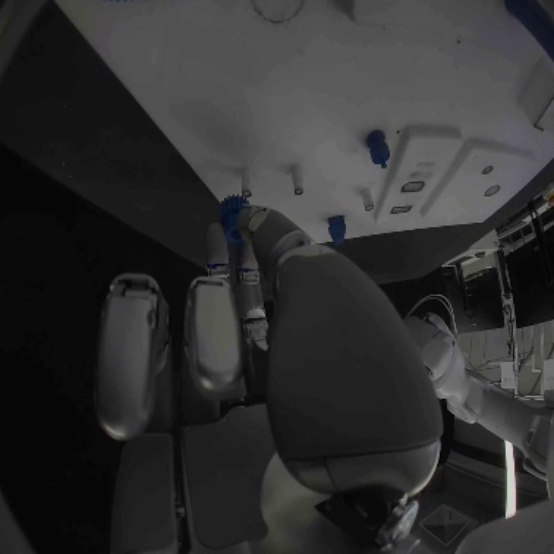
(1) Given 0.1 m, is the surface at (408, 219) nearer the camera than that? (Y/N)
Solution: N
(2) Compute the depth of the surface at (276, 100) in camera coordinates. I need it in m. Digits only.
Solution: 0.097
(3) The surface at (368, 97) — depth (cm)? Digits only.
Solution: 9.3
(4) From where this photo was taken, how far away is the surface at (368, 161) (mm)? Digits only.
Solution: 142
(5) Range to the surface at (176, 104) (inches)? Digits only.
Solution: 3.5
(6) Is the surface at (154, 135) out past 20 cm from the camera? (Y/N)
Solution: N
